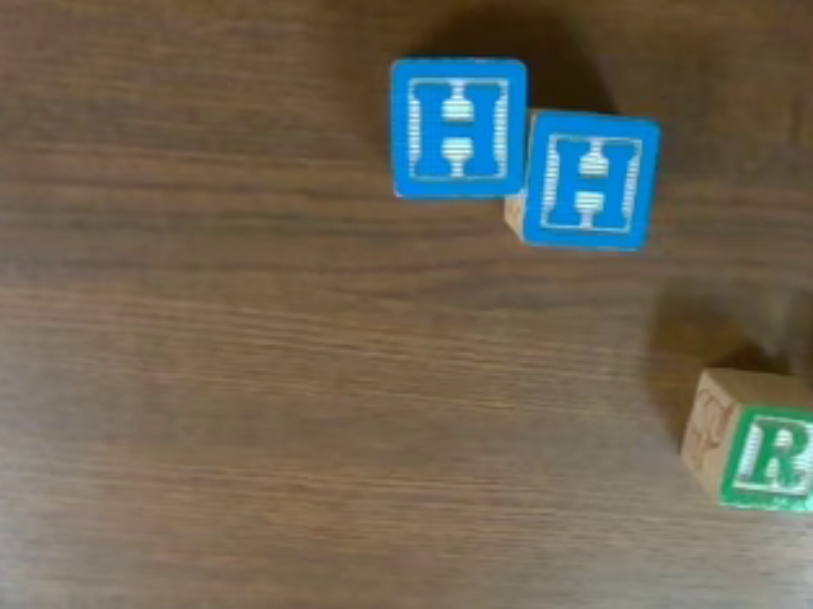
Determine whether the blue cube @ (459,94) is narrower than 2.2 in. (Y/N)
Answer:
Y.
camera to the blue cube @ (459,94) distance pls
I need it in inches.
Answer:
Roughly 7.4 in.
